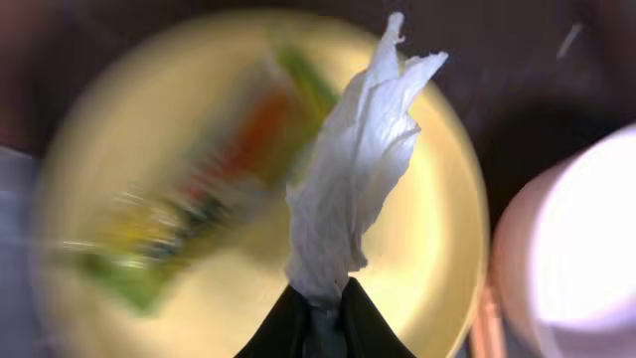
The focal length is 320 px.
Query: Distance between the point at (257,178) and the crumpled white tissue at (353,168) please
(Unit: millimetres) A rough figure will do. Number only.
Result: 72
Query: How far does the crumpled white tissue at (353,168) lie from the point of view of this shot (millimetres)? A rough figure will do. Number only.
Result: 94
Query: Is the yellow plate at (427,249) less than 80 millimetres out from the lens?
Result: No.
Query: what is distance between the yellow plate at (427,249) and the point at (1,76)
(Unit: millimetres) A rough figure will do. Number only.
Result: 229
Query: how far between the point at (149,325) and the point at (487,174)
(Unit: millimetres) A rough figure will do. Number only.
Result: 183
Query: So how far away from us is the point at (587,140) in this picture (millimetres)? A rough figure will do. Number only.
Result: 176
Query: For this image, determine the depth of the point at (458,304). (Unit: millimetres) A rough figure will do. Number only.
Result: 146
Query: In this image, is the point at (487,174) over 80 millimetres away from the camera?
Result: Yes.
